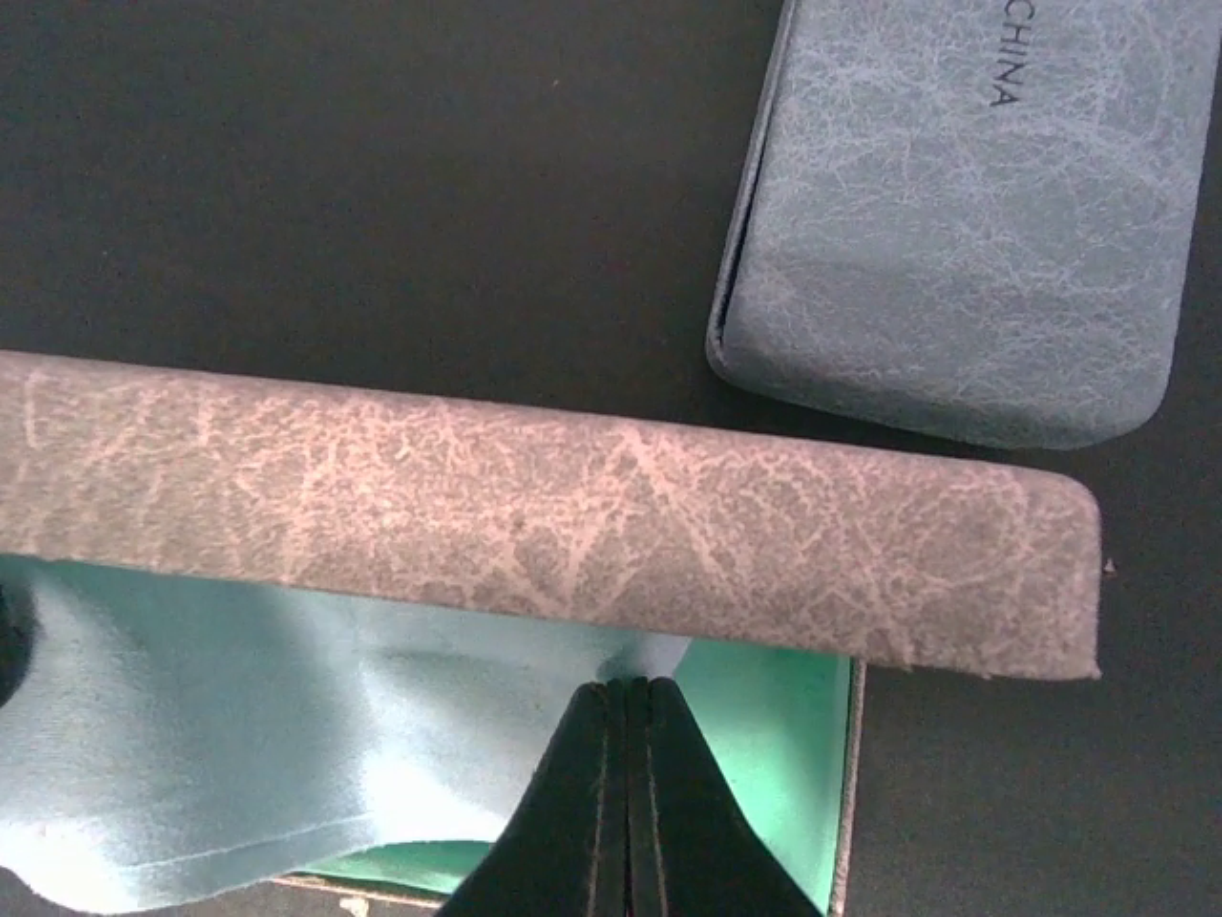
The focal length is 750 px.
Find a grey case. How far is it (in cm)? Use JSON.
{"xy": [955, 211], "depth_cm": 11.1}
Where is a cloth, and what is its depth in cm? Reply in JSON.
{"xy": [230, 707], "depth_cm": 10.7}
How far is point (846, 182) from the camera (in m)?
0.112
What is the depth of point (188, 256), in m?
0.151
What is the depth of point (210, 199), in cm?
15.2
